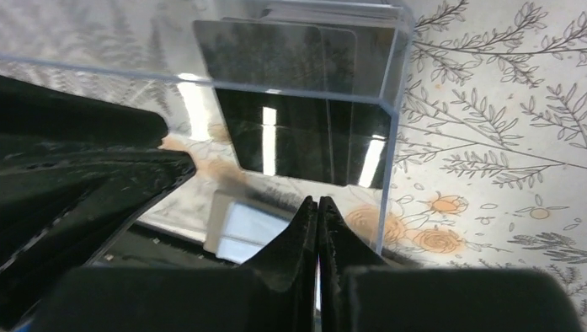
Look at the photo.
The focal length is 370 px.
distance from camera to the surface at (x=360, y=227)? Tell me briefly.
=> Somewhere near 249 millimetres.
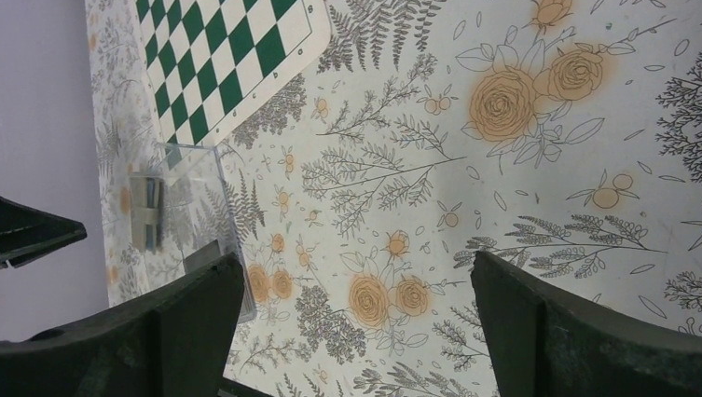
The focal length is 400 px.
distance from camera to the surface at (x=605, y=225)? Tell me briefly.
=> Somewhere near 203 millimetres.
